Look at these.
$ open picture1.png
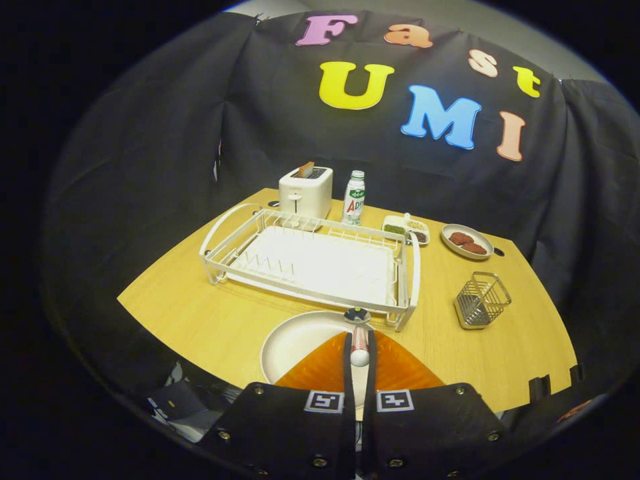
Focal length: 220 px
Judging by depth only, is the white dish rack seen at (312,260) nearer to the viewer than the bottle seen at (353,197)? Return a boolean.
true
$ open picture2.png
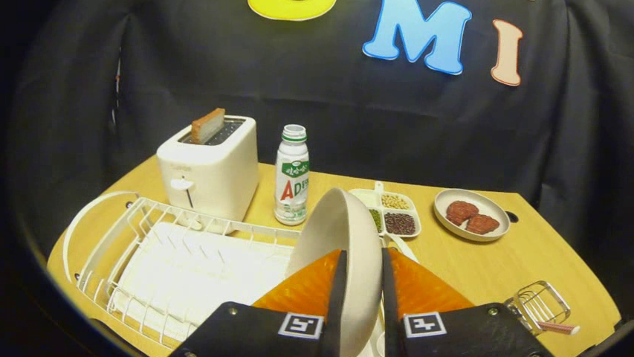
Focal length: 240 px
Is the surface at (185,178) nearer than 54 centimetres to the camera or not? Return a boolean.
true
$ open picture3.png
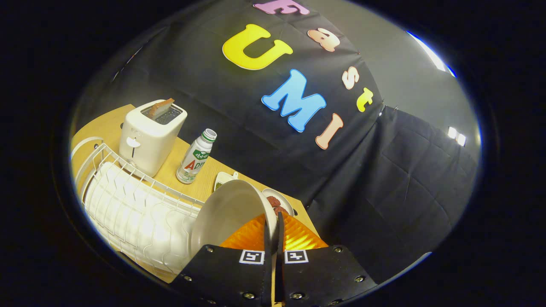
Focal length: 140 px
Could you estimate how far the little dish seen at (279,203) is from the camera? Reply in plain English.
Roughly 61.0 centimetres from the viewpoint.
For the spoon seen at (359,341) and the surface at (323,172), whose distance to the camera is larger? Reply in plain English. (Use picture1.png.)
The surface at (323,172) is more distant.
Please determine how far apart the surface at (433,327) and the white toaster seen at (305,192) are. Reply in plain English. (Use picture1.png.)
Best guess: 47.0 centimetres.
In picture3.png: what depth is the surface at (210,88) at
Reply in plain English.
Its depth is about 54.3 centimetres.
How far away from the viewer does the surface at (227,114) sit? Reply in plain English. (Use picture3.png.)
Depth: 65.8 centimetres.
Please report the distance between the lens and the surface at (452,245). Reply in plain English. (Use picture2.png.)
That's 38.7 centimetres.
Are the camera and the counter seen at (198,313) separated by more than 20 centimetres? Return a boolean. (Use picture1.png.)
true
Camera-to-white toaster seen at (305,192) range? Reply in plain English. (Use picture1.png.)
I'd estimate 56.1 centimetres.
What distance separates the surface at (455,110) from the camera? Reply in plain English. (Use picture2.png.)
69.4 centimetres from the camera.
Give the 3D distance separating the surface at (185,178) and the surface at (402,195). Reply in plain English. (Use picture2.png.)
About 43.2 centimetres apart.
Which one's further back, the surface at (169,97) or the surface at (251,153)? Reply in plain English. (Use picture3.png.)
The farther one is the surface at (251,153).
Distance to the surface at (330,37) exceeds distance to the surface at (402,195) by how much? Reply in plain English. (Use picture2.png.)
The surface at (330,37) sits 9.7 centimetres further back.
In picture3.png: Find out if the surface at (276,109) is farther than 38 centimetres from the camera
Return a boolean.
true
